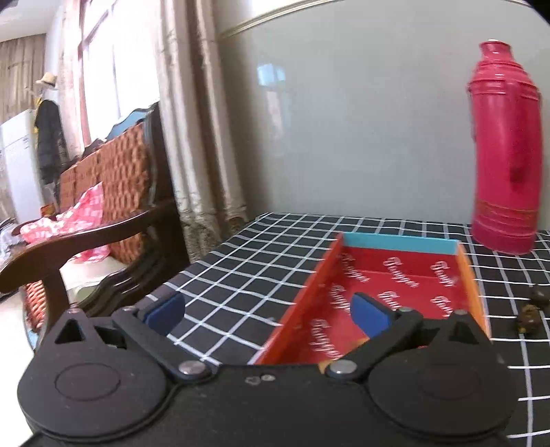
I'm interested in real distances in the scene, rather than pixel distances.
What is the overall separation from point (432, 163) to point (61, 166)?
2.26 m

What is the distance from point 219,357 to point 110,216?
89.6 cm

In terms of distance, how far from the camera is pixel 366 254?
34.4cm

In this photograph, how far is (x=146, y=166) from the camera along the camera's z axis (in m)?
0.73

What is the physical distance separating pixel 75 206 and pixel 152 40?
0.86 m

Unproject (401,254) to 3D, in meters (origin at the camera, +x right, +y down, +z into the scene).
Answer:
(0.180, 0.028, 0.318)

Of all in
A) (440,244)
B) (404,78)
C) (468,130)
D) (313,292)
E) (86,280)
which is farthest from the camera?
(86,280)

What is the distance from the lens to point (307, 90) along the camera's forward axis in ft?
1.79

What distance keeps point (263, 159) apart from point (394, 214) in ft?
1.21

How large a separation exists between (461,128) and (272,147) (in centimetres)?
47.1

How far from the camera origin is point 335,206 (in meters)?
0.62

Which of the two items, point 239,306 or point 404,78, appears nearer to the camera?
point 239,306

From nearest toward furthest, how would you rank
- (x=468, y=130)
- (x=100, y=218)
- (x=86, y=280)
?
(x=468, y=130), (x=86, y=280), (x=100, y=218)

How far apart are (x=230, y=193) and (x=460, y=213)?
57.3 cm

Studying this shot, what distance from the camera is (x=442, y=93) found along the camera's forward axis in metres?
0.38

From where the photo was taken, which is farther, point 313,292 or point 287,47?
point 287,47

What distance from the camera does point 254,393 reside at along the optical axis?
0.05 metres

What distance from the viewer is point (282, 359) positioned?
19.6cm

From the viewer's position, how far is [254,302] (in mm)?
331

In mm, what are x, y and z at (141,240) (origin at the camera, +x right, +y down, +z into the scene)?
(-409, 21, 748)

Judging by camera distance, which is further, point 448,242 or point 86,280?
point 86,280

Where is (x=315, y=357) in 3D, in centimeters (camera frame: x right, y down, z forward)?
(4.4, 12.0, 22.8)

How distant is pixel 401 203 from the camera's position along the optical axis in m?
0.52
